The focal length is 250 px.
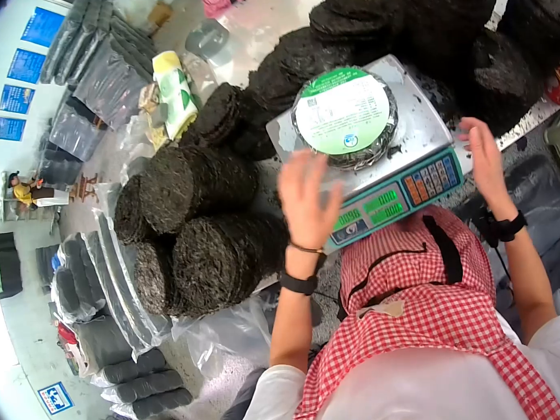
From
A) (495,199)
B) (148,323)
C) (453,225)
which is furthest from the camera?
(148,323)

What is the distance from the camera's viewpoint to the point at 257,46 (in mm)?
1603

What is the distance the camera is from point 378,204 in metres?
0.47

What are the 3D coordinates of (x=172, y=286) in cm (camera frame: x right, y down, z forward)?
(-28.1, 18.9, 56.9)

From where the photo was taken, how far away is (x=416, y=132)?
0.39m

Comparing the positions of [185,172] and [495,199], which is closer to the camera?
[495,199]

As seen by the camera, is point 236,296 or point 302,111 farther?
point 236,296

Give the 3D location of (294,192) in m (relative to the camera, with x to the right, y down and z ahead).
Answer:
(0.020, -0.024, 0.343)

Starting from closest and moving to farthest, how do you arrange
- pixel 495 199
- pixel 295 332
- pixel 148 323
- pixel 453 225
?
1. pixel 495 199
2. pixel 295 332
3. pixel 453 225
4. pixel 148 323

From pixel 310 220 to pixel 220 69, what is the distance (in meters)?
0.89

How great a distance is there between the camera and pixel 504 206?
0.25m

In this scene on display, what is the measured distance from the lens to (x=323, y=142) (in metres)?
0.39

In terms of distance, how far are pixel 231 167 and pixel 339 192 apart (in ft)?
1.36

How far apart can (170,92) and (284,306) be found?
1066mm

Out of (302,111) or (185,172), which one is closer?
(302,111)

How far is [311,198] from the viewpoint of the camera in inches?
13.12

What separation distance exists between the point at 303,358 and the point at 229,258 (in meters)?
0.23

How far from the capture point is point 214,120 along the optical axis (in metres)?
0.70

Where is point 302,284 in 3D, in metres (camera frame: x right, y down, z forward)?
(0.034, 0.117, 0.375)

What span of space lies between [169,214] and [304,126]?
36.1cm

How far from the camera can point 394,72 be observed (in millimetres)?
406

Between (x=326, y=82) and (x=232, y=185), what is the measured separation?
39.5cm

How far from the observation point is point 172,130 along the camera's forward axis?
95.3cm
